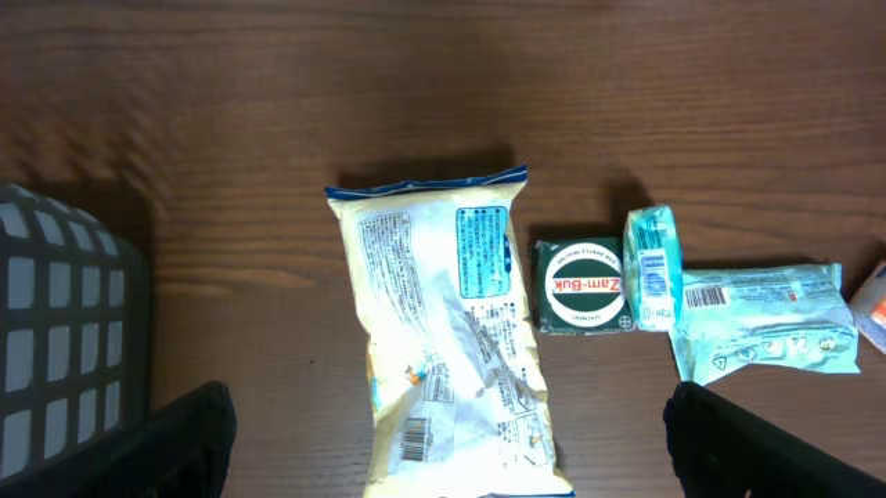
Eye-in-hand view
[request] need width of the green Zam-Buk box
Use millimeters. Digits only.
[reply] 56
[request] How far does the camera sit from the green Zam-Buk box? Use millimeters. Digits only.
[reply] 296
[request] So how far away from us is the chip bag at pixel [463, 444] in this picture? Use millimeters. Digits only.
[reply] 270
[request] Depth of the grey basket from the viewer? Use millimeters. Digits only.
[reply] 234
[request] If you measured straight from the green Zam-Buk box at pixel [579, 295] to the chip bag at pixel [463, 444] with a ruler, what would you get? Use millimeters. Digits only.
[reply] 120
